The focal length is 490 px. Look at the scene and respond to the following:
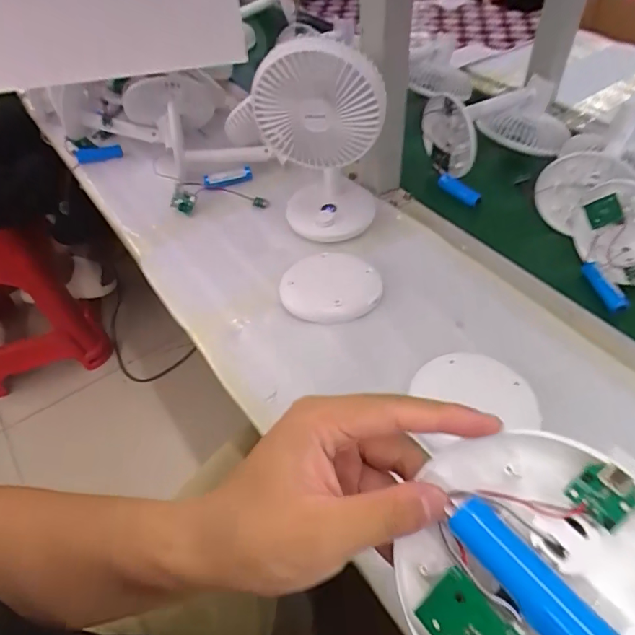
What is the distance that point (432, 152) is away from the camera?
0.665 m

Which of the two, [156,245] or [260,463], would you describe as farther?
[156,245]

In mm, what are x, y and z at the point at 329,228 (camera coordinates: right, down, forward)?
(14, -105, 574)

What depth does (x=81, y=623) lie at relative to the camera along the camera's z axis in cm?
28.5

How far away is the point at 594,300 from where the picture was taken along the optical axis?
552mm

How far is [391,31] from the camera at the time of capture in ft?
1.309

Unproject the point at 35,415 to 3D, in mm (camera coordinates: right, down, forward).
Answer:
(-846, 296, 1461)

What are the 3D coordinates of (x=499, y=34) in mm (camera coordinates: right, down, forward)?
(331, -513, 884)

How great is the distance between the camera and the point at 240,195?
66.8cm

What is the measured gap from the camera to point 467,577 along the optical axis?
0.190 metres

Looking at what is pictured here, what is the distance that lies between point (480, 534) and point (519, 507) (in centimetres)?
1.9

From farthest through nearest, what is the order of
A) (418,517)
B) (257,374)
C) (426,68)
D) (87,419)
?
1. (87,419)
2. (426,68)
3. (257,374)
4. (418,517)

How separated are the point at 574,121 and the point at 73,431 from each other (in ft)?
4.909

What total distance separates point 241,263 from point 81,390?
111.4 cm

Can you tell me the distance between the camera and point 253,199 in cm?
65.8

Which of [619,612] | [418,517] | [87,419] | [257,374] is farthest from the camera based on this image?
[87,419]

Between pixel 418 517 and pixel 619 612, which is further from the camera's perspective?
pixel 418 517

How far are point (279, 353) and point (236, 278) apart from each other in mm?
131

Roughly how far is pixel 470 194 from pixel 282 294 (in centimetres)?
35.0

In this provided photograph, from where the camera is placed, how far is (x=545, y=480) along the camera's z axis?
0.196m

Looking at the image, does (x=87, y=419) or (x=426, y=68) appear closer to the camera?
(x=426, y=68)

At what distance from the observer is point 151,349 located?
5.129 ft

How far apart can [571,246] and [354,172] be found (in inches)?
11.38
